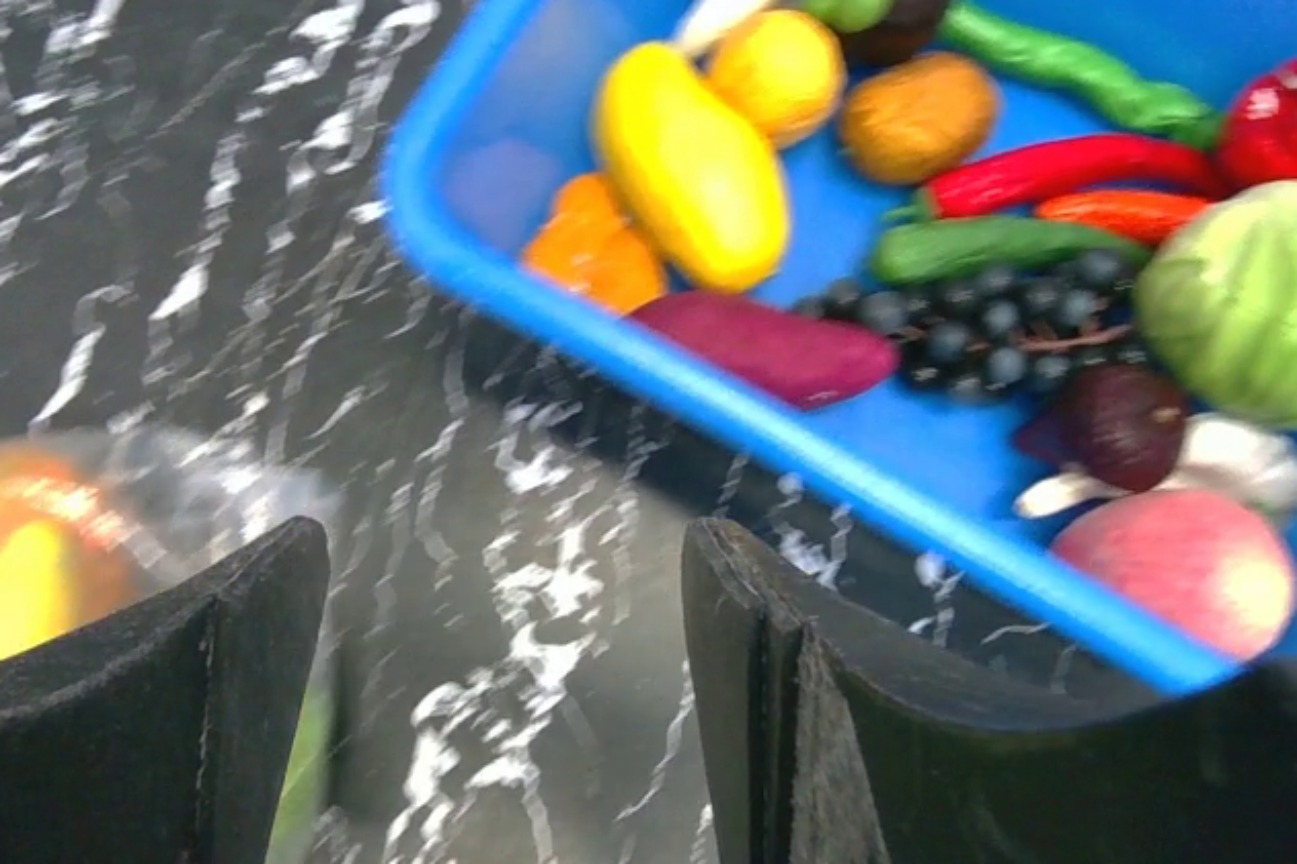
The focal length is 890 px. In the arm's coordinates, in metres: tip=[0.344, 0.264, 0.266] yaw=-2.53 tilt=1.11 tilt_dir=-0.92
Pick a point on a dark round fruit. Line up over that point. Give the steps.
Dark round fruit: pixel (885, 304)
Going straight down, the gripper lands at: (564, 602)
Gap right in the picture ~ 0.138 m
Gap up in the picture ~ 0.119 m
Picture right, in the arm's axes = (cos(yaw), sin(yaw)) = (cos(-2.53), sin(-2.53)) = (-0.819, -0.574)
Picture up, in the arm's axes = (-sin(yaw), cos(yaw)) = (0.574, -0.819)
Move = gap right * picture right + gap up * picture up = 0.138 * (-0.819, -0.574) + 0.119 * (0.574, -0.819) = (-0.045, -0.177) m
Target = tip + move = (0.344, 0.264) + (-0.045, -0.177) = (0.299, 0.087) m
Distance to move = sqrt((-0.045)**2 + (-0.177)**2) = 0.183 m
Lined up before moving (within 0.02 m)? 0.183 >= 0.02, so no
